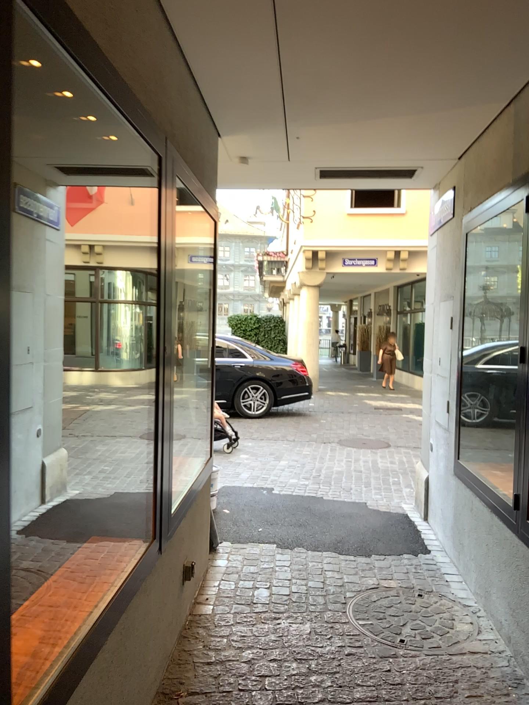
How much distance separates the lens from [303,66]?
2.51m

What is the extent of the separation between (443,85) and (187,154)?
3.97 feet

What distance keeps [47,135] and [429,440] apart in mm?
3366

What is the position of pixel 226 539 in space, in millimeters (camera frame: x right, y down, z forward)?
(-273, 1305, 4062)

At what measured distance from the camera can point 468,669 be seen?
2.59 metres

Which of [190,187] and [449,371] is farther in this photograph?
[449,371]

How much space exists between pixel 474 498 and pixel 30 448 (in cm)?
242

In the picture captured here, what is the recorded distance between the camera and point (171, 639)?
2.65m

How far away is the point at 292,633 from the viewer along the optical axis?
286 cm

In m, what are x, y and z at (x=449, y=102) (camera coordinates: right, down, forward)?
(0.90, -1.22, 2.89)

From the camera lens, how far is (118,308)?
88.7 inches

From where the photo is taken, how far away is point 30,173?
1.75 metres

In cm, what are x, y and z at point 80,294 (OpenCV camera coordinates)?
(-72, -21, 227)

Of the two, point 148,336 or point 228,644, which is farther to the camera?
point 228,644

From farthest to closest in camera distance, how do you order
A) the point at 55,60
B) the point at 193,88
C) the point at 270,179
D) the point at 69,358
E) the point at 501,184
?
the point at 270,179
the point at 501,184
the point at 193,88
the point at 69,358
the point at 55,60

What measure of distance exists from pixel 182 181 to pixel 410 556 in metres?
2.76

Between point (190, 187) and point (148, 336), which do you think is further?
point (190, 187)

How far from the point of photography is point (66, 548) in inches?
77.8

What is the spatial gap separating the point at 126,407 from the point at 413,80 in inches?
74.6

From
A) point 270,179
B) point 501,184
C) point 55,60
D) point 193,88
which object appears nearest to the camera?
point 55,60

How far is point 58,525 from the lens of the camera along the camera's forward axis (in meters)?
1.98

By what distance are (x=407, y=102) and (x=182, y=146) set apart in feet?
3.78

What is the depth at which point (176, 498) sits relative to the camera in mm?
2982
